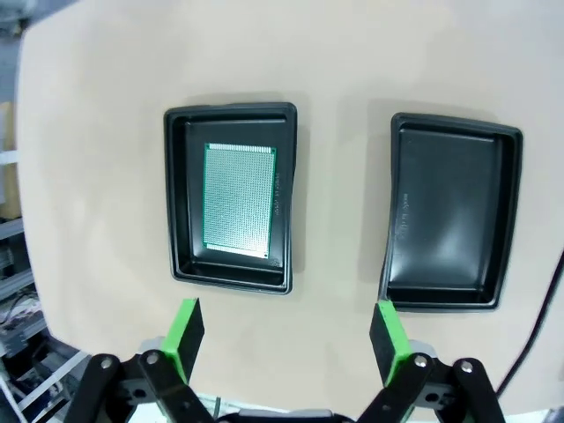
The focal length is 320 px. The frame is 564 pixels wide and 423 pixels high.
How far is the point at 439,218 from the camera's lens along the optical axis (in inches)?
11.78

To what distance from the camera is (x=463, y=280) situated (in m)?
0.306

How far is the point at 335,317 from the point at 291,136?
0.207m

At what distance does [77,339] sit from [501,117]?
726 mm

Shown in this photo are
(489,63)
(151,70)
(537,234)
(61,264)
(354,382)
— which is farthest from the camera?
(61,264)

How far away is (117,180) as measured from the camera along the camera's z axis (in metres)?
0.370

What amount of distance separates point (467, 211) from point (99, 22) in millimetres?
522

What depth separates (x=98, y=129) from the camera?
360mm

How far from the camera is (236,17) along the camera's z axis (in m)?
0.293

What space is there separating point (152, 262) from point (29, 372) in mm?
2616

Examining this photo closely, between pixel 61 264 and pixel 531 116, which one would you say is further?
pixel 61 264

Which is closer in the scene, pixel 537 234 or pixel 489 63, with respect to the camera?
pixel 489 63

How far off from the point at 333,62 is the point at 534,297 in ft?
1.184

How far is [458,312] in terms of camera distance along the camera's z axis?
0.933 feet

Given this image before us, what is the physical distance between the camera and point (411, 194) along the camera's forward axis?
0.300m

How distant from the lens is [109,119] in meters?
0.353

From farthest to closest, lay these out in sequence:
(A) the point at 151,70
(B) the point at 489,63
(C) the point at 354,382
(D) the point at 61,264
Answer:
1. (D) the point at 61,264
2. (C) the point at 354,382
3. (A) the point at 151,70
4. (B) the point at 489,63

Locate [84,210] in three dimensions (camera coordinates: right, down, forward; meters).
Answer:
(-0.285, -0.014, 0.395)

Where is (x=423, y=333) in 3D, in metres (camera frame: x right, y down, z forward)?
(0.167, 0.134, 0.329)

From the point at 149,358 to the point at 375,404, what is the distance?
73 mm

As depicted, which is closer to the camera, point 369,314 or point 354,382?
point 369,314

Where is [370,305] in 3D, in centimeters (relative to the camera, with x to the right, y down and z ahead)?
(10.0, 9.6, 33.6)

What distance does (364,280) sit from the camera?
33.2 cm
